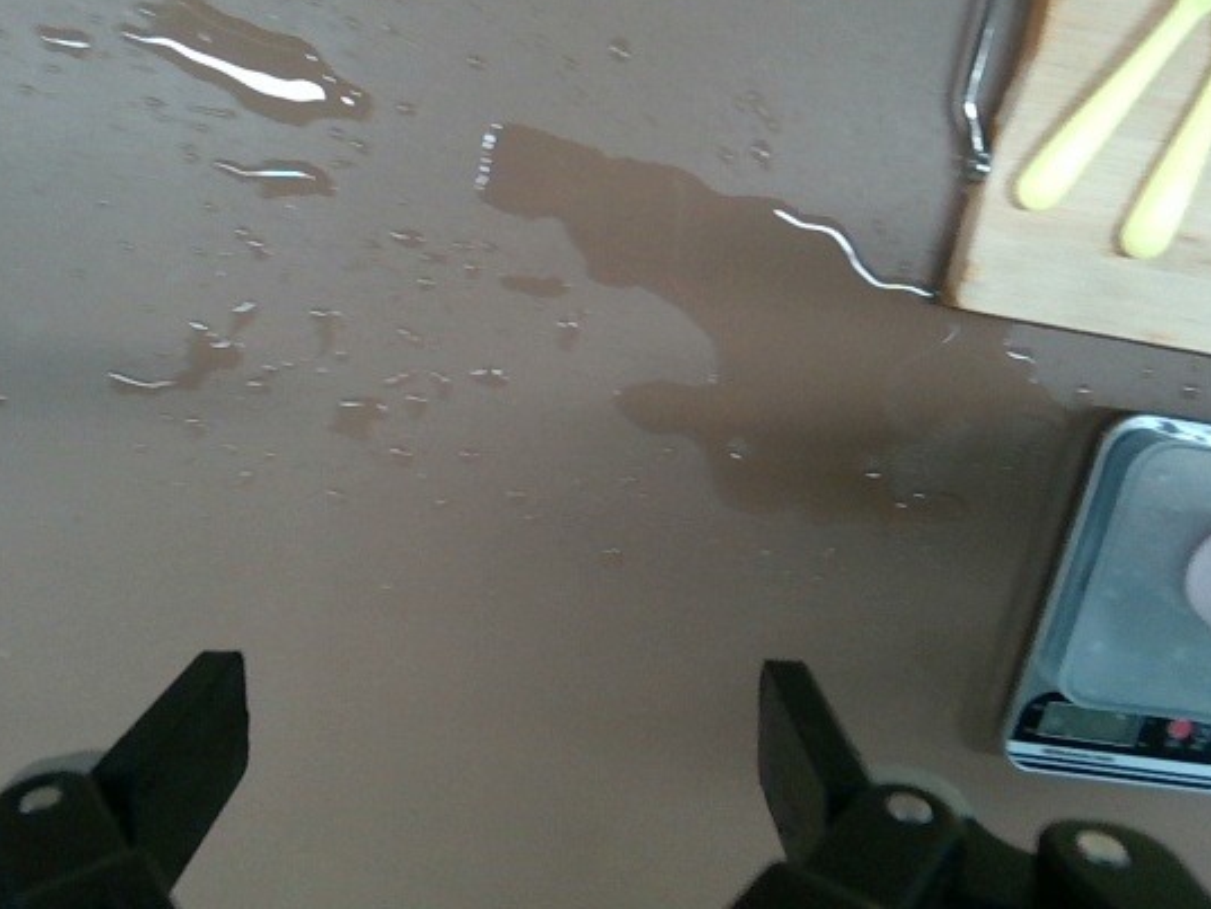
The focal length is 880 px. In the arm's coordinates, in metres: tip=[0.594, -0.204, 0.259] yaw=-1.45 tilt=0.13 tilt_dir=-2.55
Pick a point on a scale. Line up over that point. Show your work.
Scale: pixel (1146, 684)
Spot straight below the gripper: (505, 395)
Offset right in the image ~ 0.319 m
Offset up in the image ~ -0.155 m
Image right, in the arm's axes = (cos(yaw), sin(yaw)) = (cos(-1.45), sin(-1.45)) = (0.121, -0.993)
Image up, in the arm's axes = (-sin(yaw), cos(yaw)) = (0.993, 0.121)
Move = offset right * image right + offset up * image up = 0.319 * (0.121, -0.993) + (-0.155) * (0.993, 0.121) = (-0.115, -0.336) m
Target = tip + move = (0.594, -0.204) + (-0.115, -0.336) = (0.479, -0.540) m
Length of the move = sqrt((-0.115)**2 + (-0.336)**2) = 0.355 m
Already lined up (within 0.02 m)? 0.355 >= 0.02, so no
